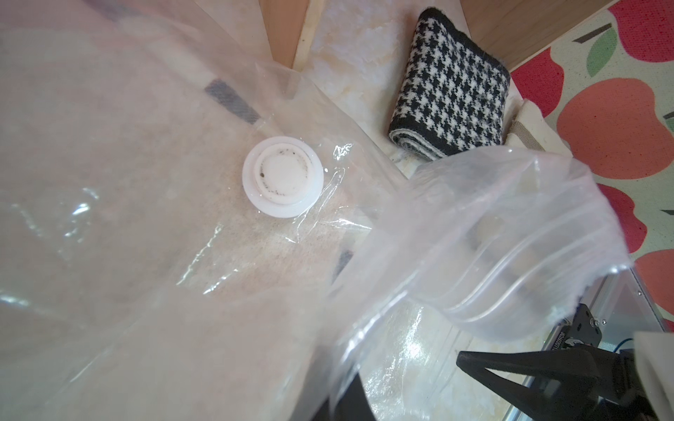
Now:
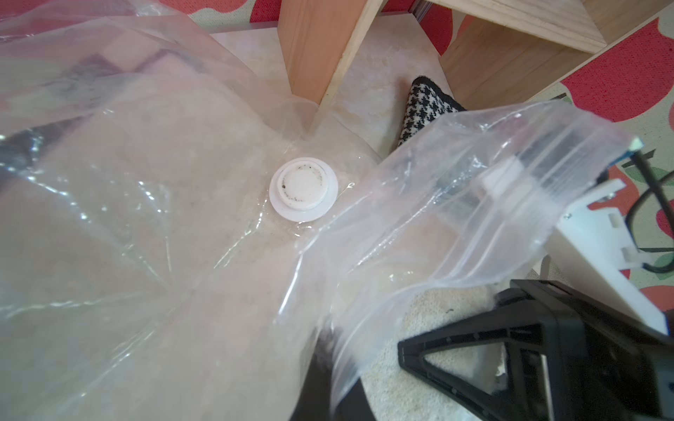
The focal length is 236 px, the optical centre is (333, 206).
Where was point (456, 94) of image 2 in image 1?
[473, 29]
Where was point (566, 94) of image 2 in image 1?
[611, 25]
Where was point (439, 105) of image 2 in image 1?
[450, 46]
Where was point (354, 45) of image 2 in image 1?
out of view
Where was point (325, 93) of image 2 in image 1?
[300, 39]
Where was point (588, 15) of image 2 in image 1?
out of view
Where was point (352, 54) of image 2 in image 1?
out of view
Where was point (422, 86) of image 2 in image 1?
[431, 22]
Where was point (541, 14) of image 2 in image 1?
out of view
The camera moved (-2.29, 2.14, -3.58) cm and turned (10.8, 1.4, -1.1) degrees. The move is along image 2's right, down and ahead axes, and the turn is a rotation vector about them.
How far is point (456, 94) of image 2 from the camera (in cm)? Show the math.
Same point in image 1: (473, 29)
Lens distortion: small, but non-square pixels can throw off triangulation
Depth ~ 51.5 cm
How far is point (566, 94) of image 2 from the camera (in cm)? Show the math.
Same point in image 1: (611, 25)
Lens distortion: small, but non-square pixels can throw off triangulation
Depth ~ 47.0 cm
